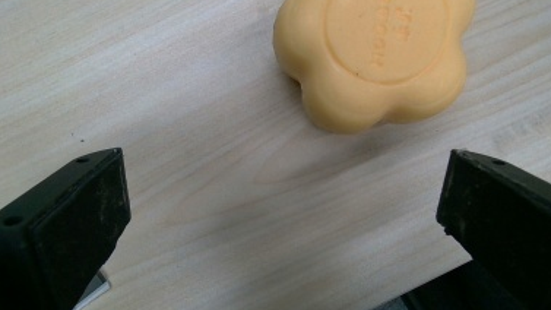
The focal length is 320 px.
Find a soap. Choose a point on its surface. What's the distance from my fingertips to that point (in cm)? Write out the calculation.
Where the fingertips would meet: at (290, 165), depth ≈ 11.2 cm
Soap: at (367, 37), depth ≈ 9.6 cm
Ahead = object depth − fingertip depth = 9.6 − 11.2 = -1.6 cm
Right of the fingertips ≈ 2.2 cm
Down from the fingertips ≈ -3.9 cm
Distance = √(ahead² + right² + down²) = √((-1.6)² + 2.2² + (-3.9)²) = 4.8 cm
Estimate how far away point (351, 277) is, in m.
0.13
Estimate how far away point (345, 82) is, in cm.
9.6
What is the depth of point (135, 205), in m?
0.13
